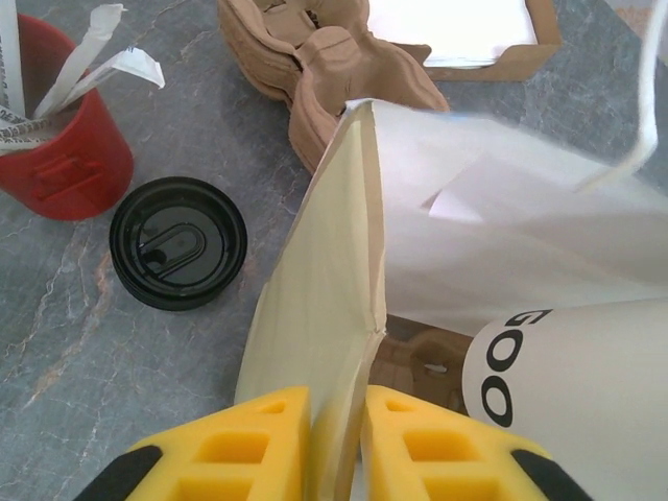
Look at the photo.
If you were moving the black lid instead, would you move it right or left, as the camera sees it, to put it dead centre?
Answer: right
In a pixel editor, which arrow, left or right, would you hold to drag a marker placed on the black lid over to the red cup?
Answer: left
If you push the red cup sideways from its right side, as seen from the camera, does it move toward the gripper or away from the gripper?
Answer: away from the gripper
